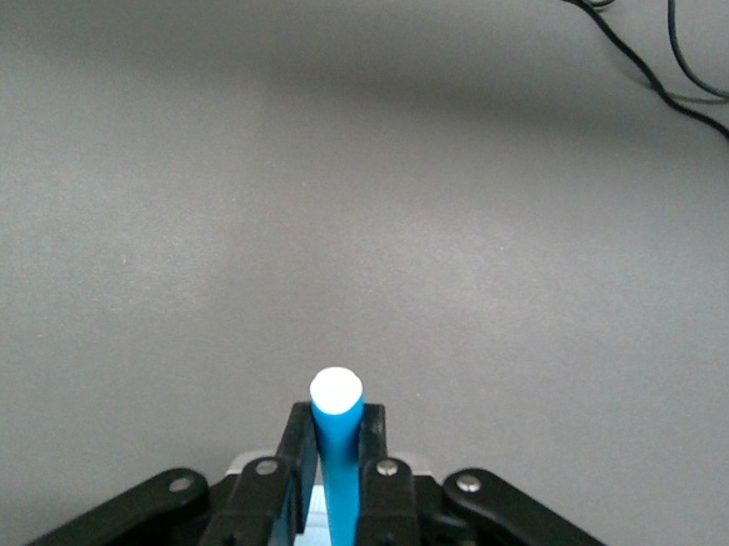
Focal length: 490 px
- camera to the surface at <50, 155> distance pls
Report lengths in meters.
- 0.34 m
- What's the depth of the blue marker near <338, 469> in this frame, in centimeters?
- 15 cm
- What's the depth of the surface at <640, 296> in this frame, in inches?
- 13 in
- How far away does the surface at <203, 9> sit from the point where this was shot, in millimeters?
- 378 mm
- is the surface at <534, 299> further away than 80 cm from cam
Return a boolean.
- false
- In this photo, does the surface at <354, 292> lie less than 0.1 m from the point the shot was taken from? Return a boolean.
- false
